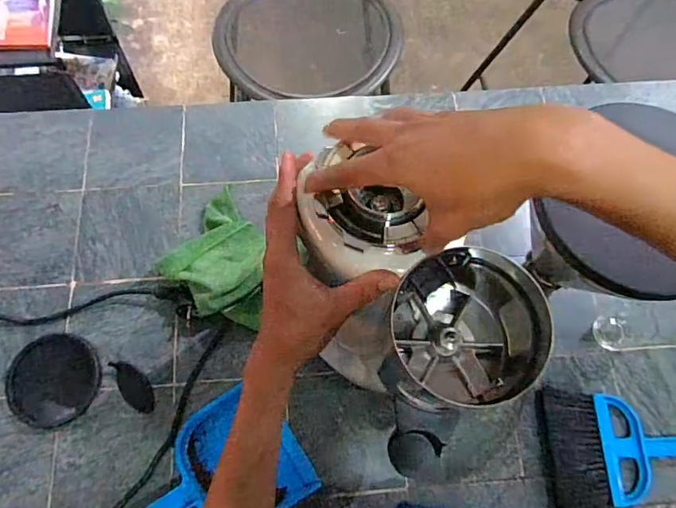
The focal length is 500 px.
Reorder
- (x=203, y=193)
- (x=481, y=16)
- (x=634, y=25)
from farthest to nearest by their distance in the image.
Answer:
1. (x=481, y=16)
2. (x=634, y=25)
3. (x=203, y=193)

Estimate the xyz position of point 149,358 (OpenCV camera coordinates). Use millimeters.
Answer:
(-259, 143, 680)

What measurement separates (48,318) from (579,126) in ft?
2.33

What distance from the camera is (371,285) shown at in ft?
1.23

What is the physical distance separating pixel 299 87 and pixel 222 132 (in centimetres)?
124.7

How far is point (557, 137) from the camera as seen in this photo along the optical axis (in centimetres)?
25.8

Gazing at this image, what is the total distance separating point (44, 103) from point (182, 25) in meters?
1.18

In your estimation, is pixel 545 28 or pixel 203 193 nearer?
pixel 203 193

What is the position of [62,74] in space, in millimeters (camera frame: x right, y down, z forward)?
(-681, -443, 1226)

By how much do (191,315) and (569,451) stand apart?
52.7cm

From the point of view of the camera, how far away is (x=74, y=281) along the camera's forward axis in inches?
28.38

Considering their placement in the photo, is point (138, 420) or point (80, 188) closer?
point (138, 420)

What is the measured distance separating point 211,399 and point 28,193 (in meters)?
0.43

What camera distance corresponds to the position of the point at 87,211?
0.76 metres

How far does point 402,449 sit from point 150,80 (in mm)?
1987

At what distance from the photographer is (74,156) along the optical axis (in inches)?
31.18

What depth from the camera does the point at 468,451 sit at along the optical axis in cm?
64.7

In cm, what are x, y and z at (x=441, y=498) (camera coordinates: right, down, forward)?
(13.1, 30.8, 62.4)

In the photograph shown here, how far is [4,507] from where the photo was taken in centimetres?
62.0

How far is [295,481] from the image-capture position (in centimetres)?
62.5

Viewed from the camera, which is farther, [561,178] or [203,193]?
[203,193]

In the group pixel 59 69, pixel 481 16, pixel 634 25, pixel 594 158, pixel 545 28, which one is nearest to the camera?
pixel 594 158

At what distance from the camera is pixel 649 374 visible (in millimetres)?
690
